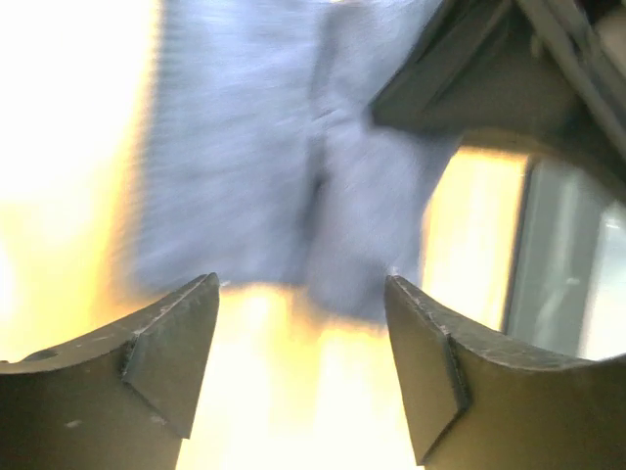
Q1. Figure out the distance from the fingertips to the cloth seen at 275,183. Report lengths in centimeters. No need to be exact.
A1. 6

